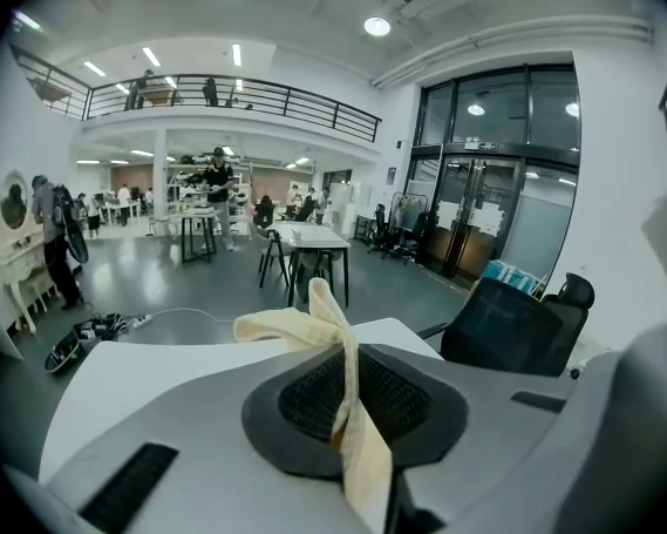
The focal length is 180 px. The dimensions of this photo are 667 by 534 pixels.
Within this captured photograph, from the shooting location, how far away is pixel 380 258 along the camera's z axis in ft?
12.73

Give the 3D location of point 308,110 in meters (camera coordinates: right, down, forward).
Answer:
(-0.694, -3.858, 3.523)

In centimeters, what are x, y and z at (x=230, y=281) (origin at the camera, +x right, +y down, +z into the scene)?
(-135.9, 19.4, 220.1)

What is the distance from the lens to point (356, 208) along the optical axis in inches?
195.19

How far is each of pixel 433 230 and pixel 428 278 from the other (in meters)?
1.13

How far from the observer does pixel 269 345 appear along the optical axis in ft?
1.77

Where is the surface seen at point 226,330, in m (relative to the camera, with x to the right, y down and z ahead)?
(-0.959, 0.571, 1.453)

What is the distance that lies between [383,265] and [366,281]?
93.4 cm

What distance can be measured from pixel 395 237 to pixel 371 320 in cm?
284.2

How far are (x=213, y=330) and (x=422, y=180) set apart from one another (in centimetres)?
469.0

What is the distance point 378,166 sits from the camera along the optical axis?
450.6cm

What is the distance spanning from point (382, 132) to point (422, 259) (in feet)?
12.46

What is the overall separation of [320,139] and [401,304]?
4.20 meters

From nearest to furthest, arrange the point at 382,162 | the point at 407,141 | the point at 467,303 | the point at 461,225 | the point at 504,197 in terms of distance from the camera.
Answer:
1. the point at 467,303
2. the point at 504,197
3. the point at 461,225
4. the point at 407,141
5. the point at 382,162

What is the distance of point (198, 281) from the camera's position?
205.3 cm

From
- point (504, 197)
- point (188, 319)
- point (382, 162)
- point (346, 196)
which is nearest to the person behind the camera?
point (188, 319)

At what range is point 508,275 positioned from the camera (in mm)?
1353

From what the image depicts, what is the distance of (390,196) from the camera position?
4190 mm

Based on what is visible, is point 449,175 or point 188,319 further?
point 449,175

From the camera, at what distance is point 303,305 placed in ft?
6.46

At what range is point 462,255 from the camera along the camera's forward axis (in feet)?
9.65

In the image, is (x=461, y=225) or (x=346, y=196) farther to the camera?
(x=346, y=196)

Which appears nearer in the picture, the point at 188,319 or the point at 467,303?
the point at 467,303
